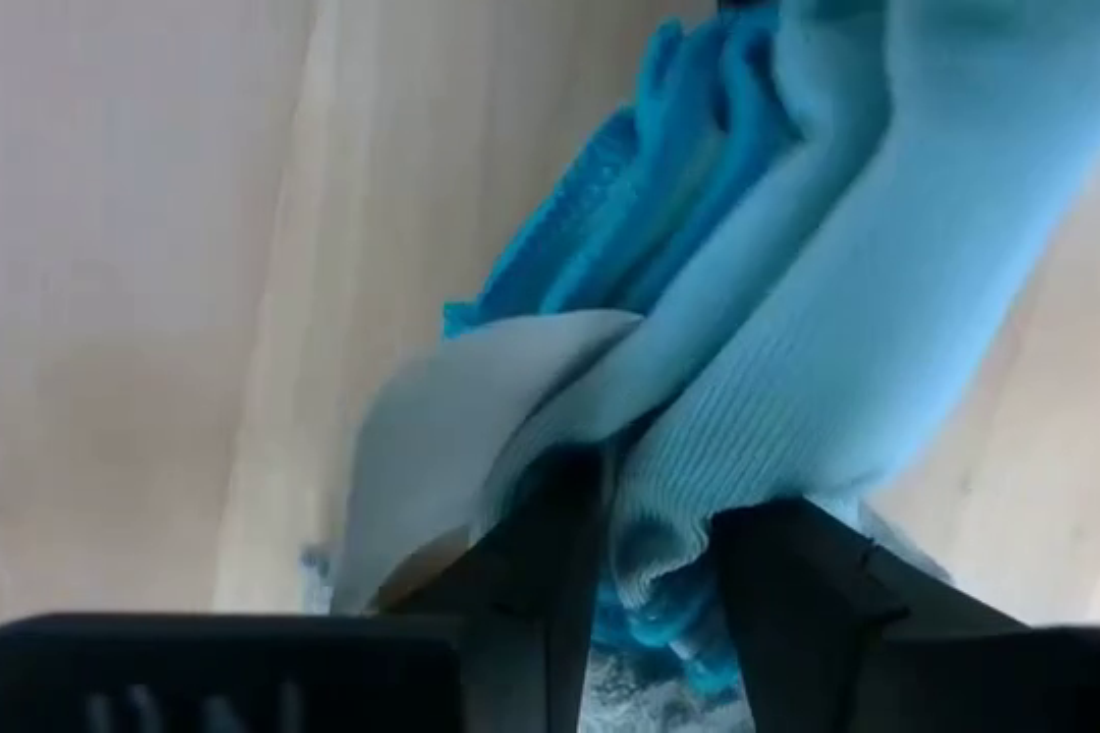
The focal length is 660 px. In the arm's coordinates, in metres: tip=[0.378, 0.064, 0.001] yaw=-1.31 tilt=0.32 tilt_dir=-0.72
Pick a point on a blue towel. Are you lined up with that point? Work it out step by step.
Blue towel: at (783, 383)
Going straight down, the gripper lands at: (641, 472)
Error right in the picture ≈ 0.007 m
Error up in the picture ≈ 0.022 m
Picture right, in the arm's axes = (cos(yaw), sin(yaw)) = (cos(-1.31), sin(-1.31)) = (0.258, -0.966)
Picture up, in the arm's axes = (-sin(yaw), cos(yaw)) = (0.966, 0.258)
Move = error right * picture right + error up * picture up = 0.007 * (0.258, -0.966) + 0.022 * (0.966, 0.258) = (0.023, -0.001) m
Target = tip + move = (0.378, 0.064) + (0.023, -0.001) = (0.401, 0.063) m
Length of the move = sqrt(0.023^2 + (-0.001)^2) = 0.023 m
Lined up (within 0.02 m)? 0.023 >= 0.02, so no
